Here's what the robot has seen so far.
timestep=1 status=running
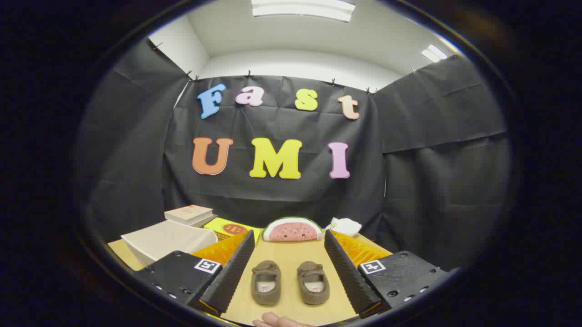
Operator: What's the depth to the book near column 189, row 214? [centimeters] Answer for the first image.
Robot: 56.3
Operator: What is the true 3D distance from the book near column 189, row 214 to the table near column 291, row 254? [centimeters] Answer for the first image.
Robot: 55.3
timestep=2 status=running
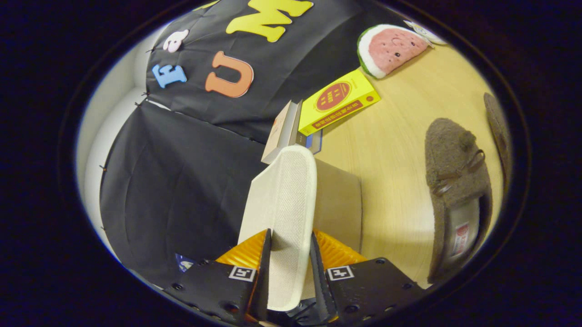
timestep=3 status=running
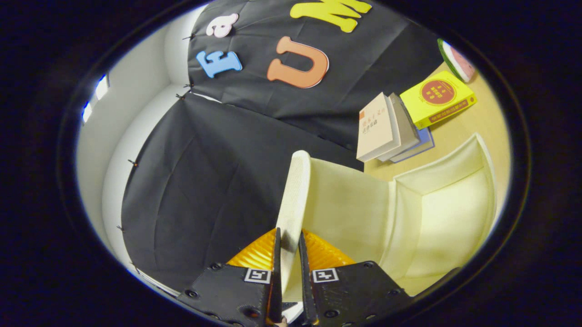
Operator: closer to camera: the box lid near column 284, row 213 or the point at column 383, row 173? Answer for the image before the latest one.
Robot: box lid near column 284, row 213
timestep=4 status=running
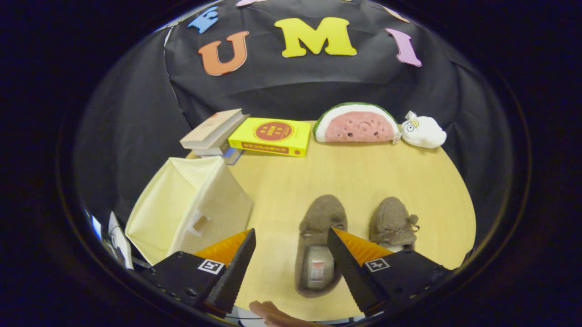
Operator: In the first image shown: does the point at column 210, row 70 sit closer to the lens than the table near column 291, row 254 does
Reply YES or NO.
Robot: NO
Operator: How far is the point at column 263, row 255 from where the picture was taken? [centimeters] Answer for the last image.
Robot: 22.5
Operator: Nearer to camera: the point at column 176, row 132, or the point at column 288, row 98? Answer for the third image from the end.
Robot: point at column 288, row 98
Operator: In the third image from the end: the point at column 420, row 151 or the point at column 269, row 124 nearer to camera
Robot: point at column 420, row 151
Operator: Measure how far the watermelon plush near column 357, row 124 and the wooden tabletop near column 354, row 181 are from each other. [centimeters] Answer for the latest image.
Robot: 21.9
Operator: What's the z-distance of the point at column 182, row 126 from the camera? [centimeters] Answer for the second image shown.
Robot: 88.6
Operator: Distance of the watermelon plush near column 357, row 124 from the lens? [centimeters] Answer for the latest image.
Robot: 42.1
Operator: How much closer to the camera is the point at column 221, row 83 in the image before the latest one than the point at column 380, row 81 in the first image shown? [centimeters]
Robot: 44.3
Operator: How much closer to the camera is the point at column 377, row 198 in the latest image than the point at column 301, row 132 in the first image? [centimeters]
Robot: 78.2
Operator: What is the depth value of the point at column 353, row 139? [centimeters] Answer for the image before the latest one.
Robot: 90.9
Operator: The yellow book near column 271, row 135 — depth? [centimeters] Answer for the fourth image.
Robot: 47.1
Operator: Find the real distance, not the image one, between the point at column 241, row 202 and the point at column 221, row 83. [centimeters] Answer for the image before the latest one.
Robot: 100.1
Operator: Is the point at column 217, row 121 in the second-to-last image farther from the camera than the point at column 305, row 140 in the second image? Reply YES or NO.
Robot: YES
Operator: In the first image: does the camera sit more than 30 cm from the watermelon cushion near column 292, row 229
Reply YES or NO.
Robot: YES
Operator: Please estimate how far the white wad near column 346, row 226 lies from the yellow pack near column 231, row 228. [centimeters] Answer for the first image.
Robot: 58.3
